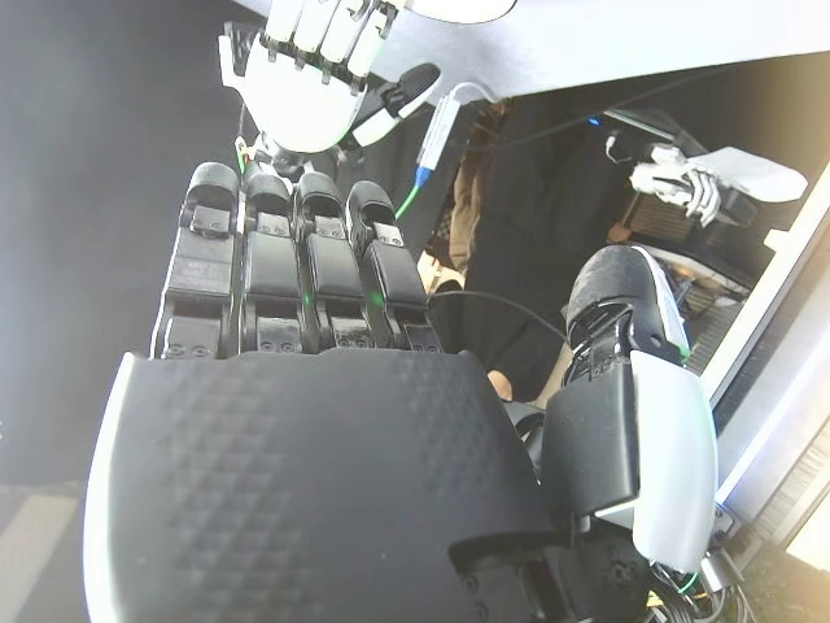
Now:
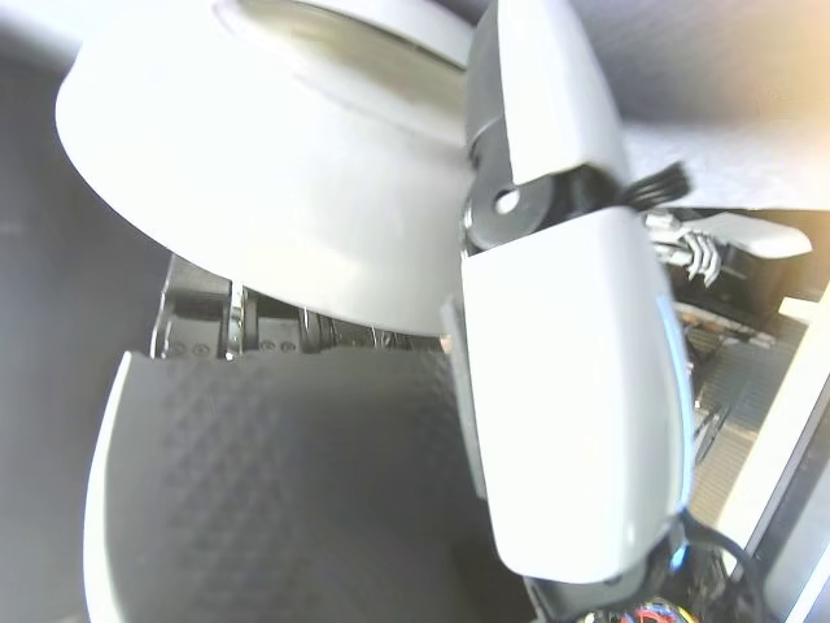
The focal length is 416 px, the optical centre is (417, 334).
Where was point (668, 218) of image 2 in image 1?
[674, 152]
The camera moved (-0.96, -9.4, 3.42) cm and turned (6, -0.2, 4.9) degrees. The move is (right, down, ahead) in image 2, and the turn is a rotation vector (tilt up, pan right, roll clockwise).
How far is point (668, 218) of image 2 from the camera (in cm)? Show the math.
Match in image 1: (674, 152)
Lens distortion: too large to triangulate
Estimated depth ~ 82.2 cm
